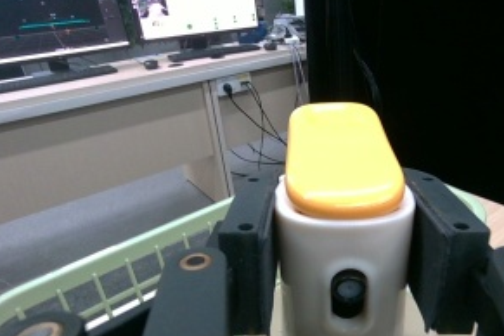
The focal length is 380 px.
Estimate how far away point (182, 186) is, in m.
2.282
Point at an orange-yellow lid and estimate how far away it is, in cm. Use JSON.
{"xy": [345, 180], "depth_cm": 8.2}
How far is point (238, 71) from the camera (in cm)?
170.8
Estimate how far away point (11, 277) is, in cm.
159.2
